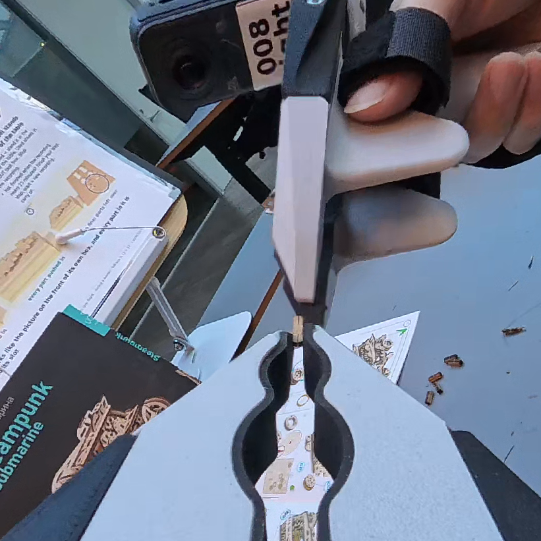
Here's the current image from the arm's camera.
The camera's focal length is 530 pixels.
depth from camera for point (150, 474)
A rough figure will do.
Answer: about 8cm
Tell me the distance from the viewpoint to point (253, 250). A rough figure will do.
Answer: about 78cm
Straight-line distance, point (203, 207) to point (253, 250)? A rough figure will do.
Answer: about 454cm
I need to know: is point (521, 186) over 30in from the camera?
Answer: no
